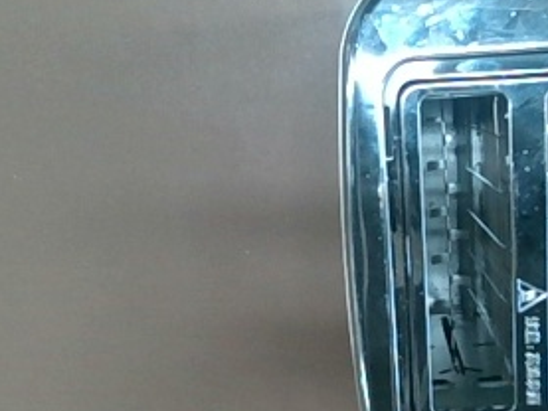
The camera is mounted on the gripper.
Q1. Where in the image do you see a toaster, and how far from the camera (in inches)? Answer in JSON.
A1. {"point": [525, 275], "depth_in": 12}

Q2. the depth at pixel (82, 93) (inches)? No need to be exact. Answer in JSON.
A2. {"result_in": 20}

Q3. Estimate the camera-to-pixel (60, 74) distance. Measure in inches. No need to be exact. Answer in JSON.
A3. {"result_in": 20}

